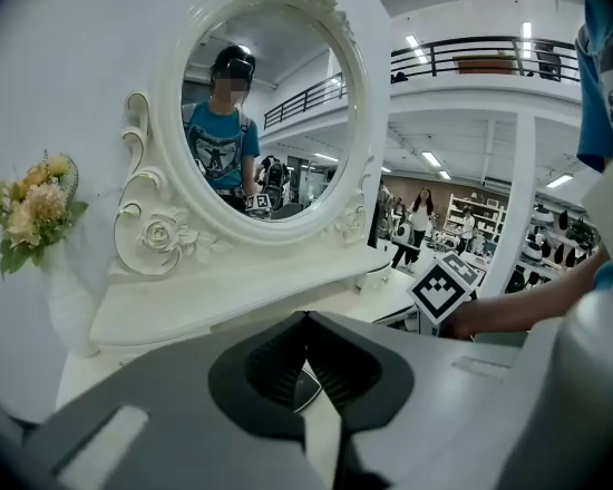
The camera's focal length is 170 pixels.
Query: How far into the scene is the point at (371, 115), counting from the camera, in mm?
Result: In camera coordinates, the point at (371, 115) has a depth of 416 millimetres.
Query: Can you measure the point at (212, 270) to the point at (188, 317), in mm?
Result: distance from the point at (212, 270) to the point at (188, 317) is roughly 126 millimetres
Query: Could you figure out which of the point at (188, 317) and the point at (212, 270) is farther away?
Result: Between the point at (188, 317) and the point at (212, 270), the more distant from the lens is the point at (212, 270).
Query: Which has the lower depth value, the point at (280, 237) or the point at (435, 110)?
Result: Of the point at (280, 237) and the point at (435, 110), the lower depth value goes to the point at (280, 237).
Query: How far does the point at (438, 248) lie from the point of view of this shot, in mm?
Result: The estimated depth of the point at (438, 248) from the camera is 3991 millimetres.
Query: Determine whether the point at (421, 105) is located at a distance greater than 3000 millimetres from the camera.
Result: No.
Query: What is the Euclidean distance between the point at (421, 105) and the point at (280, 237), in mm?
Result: The point at (421, 105) and the point at (280, 237) sit about 2812 millimetres from each other.
